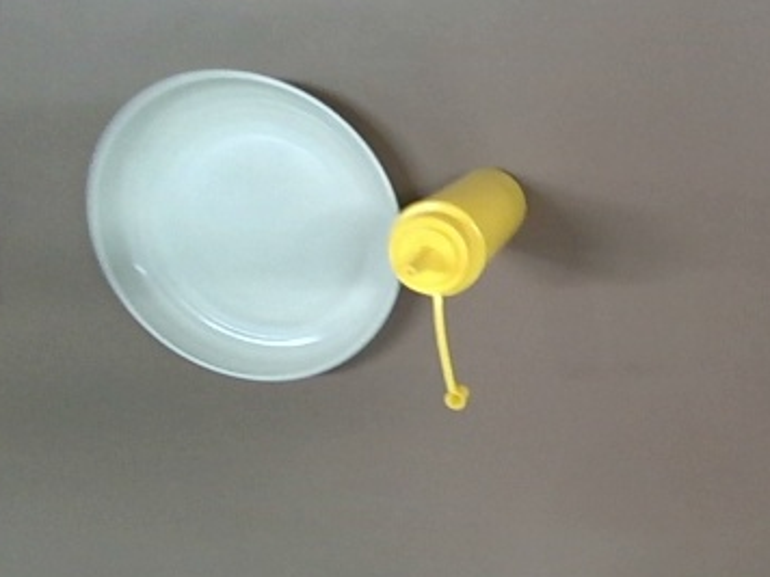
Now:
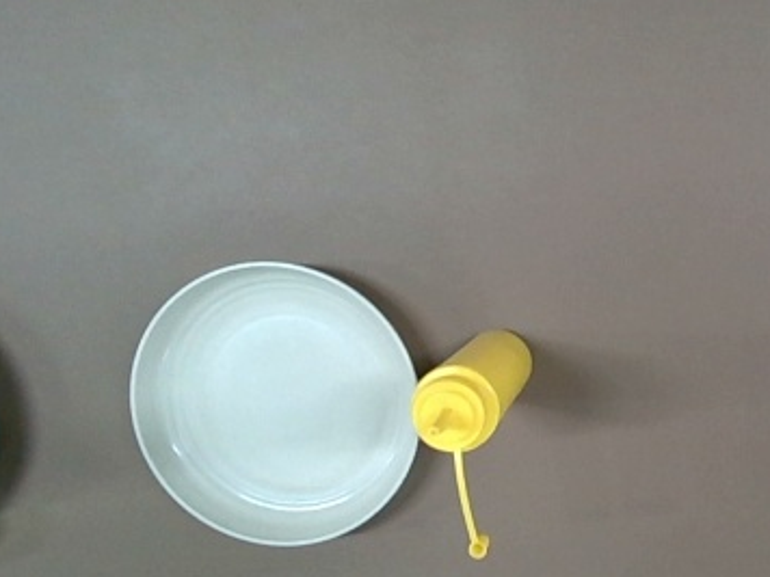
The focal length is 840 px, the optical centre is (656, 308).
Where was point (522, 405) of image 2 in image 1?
[511, 251]
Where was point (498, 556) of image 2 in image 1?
[477, 407]
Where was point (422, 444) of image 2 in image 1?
[401, 285]
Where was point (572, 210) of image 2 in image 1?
[579, 39]
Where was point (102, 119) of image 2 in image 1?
out of view
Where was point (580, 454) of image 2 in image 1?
[571, 308]
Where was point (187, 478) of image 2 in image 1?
[152, 302]
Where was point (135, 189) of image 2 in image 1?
out of view
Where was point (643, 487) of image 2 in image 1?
[635, 347]
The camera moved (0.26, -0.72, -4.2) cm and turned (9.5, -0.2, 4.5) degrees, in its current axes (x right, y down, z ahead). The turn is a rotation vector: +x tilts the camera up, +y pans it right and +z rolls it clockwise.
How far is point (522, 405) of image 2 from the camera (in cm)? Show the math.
Match in image 1: (511, 251)
Lens distortion: small
Corrected for the turn = (511, 251) rotated by (-9.5, 0.2, -4.5) degrees = (515, 402)
Disparity in x = 515 - 522 = -7 px, too small to triangulate
Depth: about 58.9 cm
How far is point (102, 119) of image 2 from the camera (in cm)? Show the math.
Match in image 1: out of view, so can't triangulate
Depth: about 56.4 cm
